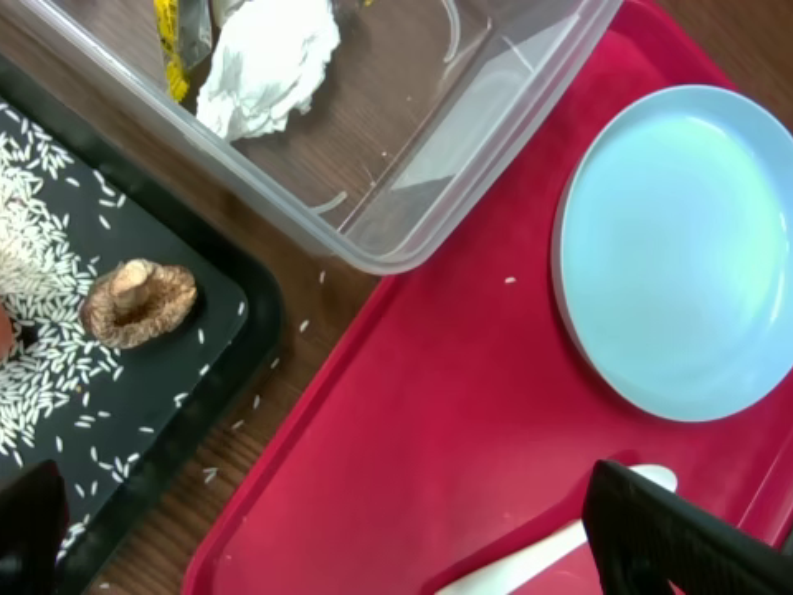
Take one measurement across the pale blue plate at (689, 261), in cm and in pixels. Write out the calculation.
True size ≈ 18.9 cm
Opposite edges: (676, 418), (707, 86)
Apparent size = √((707 - 676)² + (418 - 86)²) = 333 px
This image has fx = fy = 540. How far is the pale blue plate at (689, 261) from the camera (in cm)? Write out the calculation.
Distance = focal length · true size / apparent size = 540 · 18.9 / 333 = 30.6 cm
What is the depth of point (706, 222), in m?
0.317
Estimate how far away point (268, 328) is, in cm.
25.0
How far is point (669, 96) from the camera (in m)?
0.296
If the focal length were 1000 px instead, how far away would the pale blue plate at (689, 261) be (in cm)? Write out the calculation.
Distance = focal length · true size / apparent size = 1000 · 18.9 / 333 = 56.8 cm
